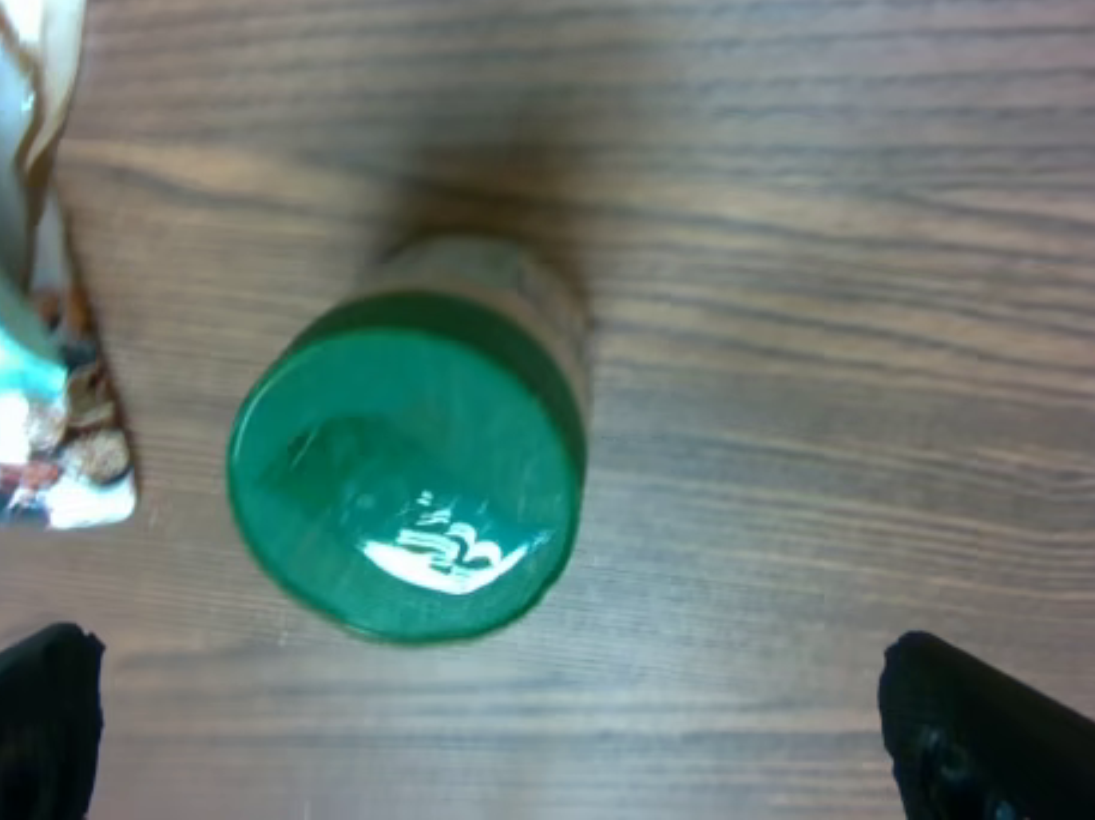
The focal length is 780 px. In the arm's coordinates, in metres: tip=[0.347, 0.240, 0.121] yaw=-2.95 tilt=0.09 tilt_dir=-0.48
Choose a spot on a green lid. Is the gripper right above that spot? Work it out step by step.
Green lid: pixel (408, 466)
Going straight down, the gripper lands at: (528, 493)
Gap right in the image ≈ -0.021 m
Gap up in the image ≈ 0.004 m
Image right, in the arm's axes = (cos(yaw), sin(yaw)) = (cos(-2.95), sin(-2.95)) = (-0.982, -0.190)
Image up, in the arm's axes = (-sin(yaw), cos(yaw)) = (0.190, -0.982)
Move = gap right × image right + gap up × image up = -0.021 × (-0.982, -0.190) + 0.004 × (0.190, -0.982) = (0.021, 0.000) m
Target = tip + move = (0.347, 0.240) + (0.021, 0.000) = (0.368, 0.240) m
Length of the move = √(0.021² + 0.000²) = 0.021 m
Lined up (within 0.02 m)? 0.021 ≥ 0.02, so no
